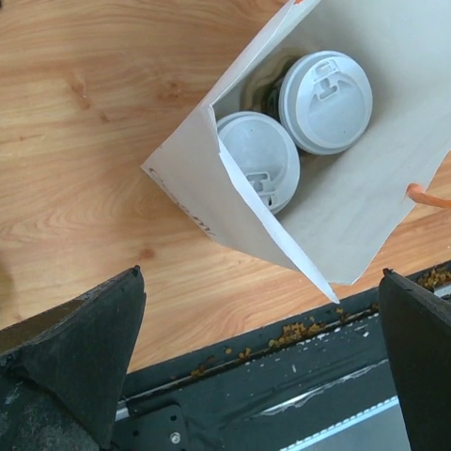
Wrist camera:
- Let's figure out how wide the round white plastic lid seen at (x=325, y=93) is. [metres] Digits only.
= 0.086
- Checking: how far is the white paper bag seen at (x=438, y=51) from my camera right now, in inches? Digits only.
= 12.1
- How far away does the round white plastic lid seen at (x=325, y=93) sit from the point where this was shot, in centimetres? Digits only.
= 35.3
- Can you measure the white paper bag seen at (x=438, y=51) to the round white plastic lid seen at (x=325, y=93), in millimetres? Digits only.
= 93
